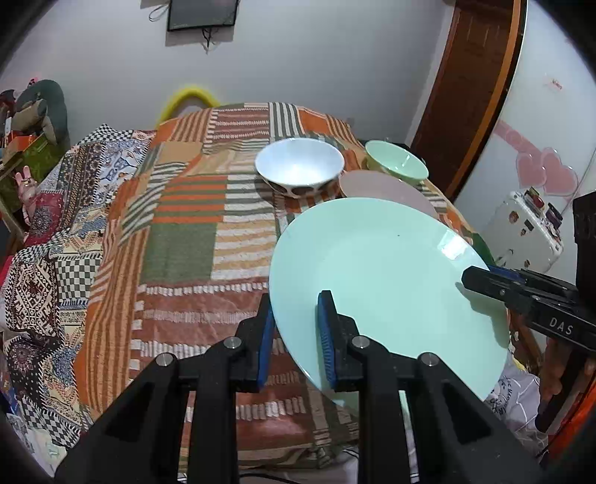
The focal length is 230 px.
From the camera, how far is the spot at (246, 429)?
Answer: 150 mm.
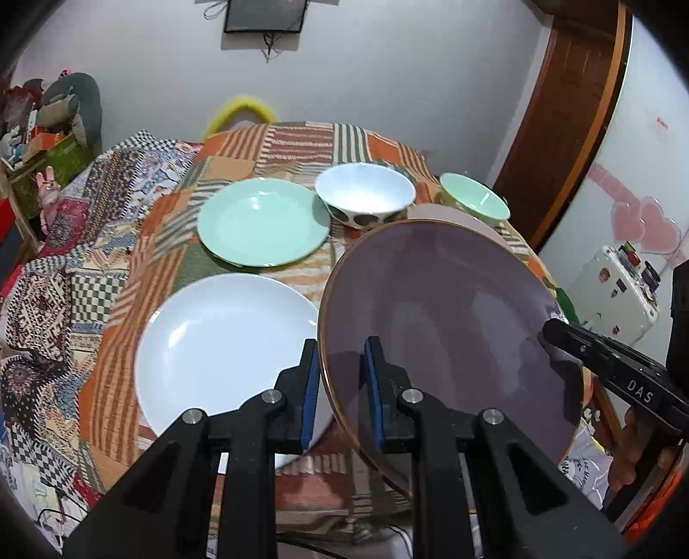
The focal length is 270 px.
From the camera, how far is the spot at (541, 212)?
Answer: 1616 mm.
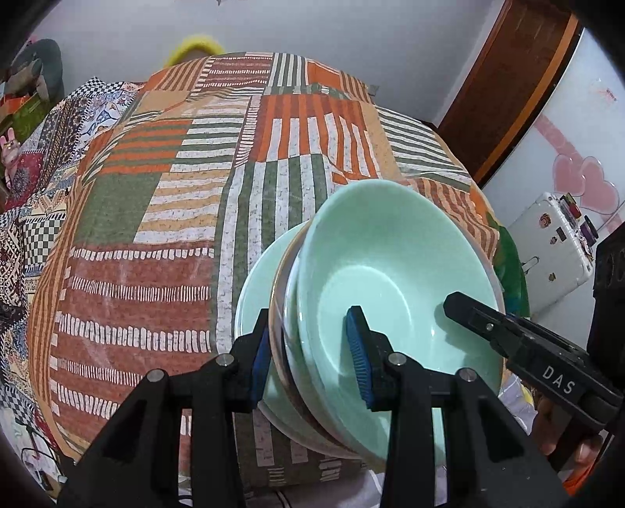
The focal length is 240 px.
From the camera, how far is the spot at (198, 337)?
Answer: 155 mm.
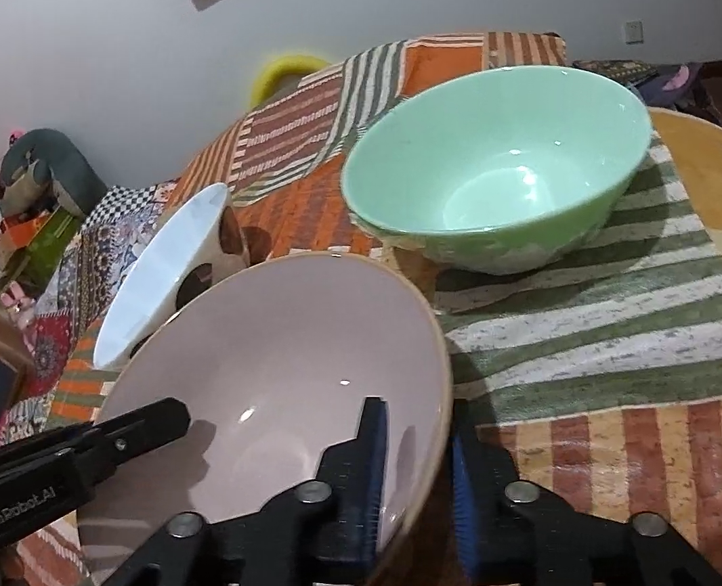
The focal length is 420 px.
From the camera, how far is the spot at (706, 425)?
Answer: 102 mm.
